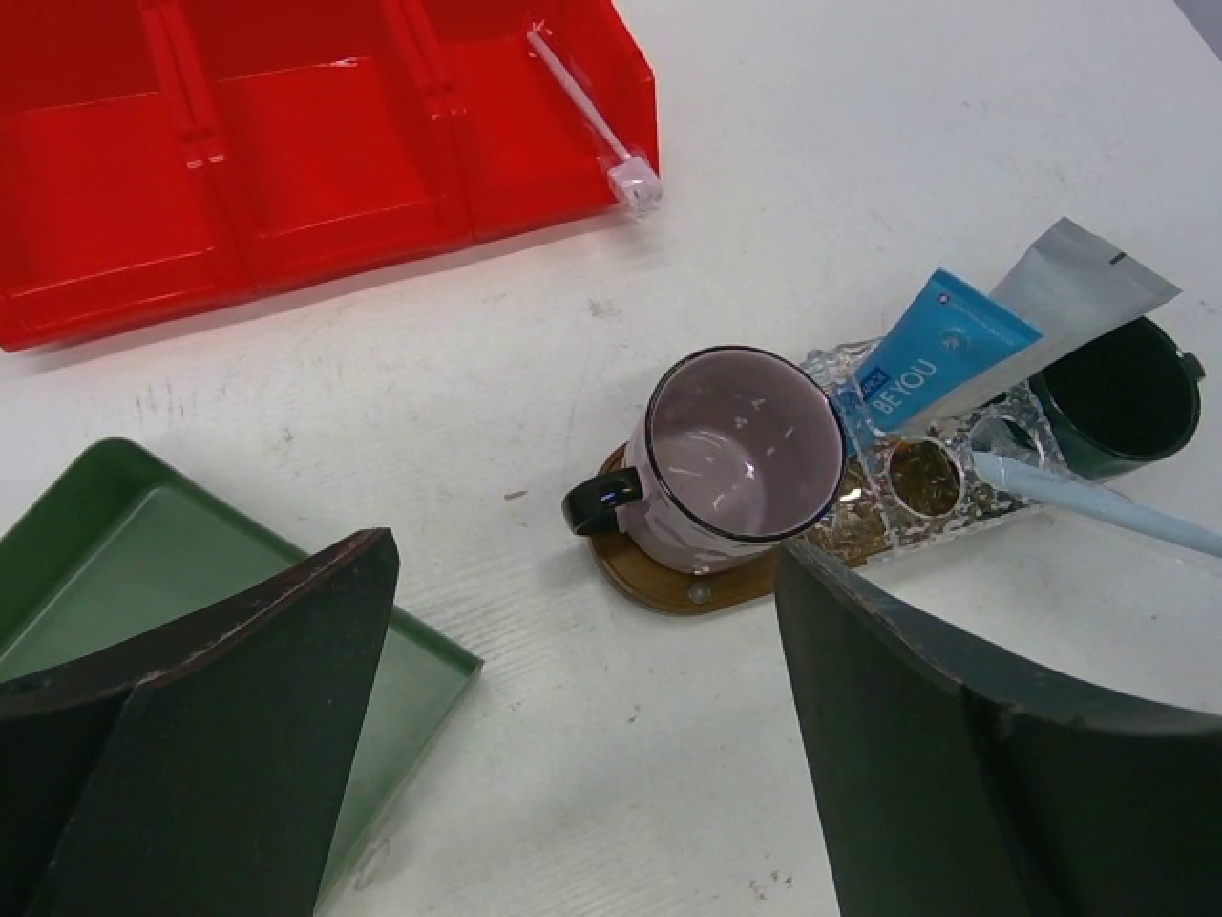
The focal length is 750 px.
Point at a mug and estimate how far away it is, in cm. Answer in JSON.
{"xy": [736, 459], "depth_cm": 39.9}
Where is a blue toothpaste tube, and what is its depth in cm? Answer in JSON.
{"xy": [951, 335], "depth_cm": 29.3}
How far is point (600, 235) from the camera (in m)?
0.48
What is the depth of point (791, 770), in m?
0.39
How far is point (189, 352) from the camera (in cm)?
40.7
